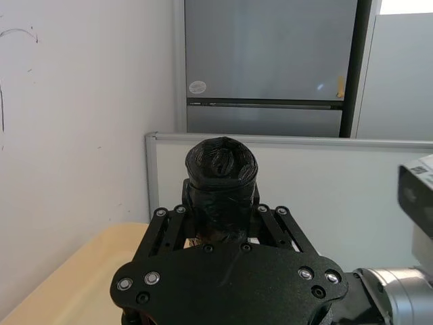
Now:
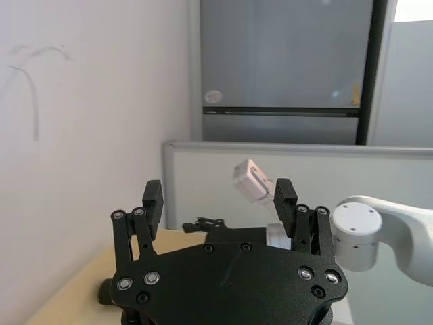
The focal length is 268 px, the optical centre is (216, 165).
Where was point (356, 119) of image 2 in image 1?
[340, 111]
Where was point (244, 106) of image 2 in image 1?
[229, 98]
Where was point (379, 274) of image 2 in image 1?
[360, 265]
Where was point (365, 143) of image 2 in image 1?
[350, 136]
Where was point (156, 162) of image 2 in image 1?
[138, 155]
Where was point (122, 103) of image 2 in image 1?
[101, 92]
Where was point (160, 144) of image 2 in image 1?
[142, 136]
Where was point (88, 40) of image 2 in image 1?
[61, 23]
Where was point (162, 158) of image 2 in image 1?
[145, 150]
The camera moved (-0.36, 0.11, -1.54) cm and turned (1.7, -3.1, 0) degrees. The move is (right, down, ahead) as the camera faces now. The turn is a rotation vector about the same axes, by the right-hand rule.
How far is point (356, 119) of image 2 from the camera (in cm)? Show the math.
Match in image 1: (340, 111)
Lens distortion: small
Corrected for the turn = (340, 111) rotated by (-1.7, 3.1, 0) degrees = (357, 118)
Parallax in x = 357 - 356 = 1 px, too small to triangulate
Depth by eye ≈ 98.4 cm
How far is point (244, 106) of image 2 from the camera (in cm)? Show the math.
Match in image 1: (229, 98)
Lens distortion: small
Corrected for the turn = (229, 98) rotated by (-1.7, 3.1, 0) degrees = (243, 106)
Parallax in x = 243 - 244 = -1 px, too small to triangulate
Depth by eye ≈ 105.1 cm
